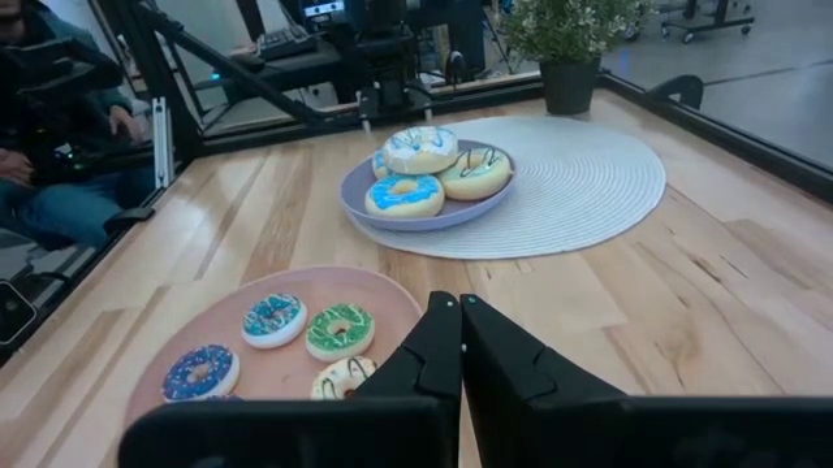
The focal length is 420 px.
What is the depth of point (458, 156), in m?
0.480
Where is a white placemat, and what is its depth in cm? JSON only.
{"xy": [588, 189], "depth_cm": 44.6}
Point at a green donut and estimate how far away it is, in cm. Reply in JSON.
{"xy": [342, 325], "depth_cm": 30.0}
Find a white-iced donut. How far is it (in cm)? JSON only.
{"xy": [421, 148], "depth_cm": 43.6}
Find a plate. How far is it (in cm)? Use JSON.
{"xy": [458, 212], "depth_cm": 40.2}
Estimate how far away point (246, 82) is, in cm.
67.4
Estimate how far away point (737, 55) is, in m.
3.006
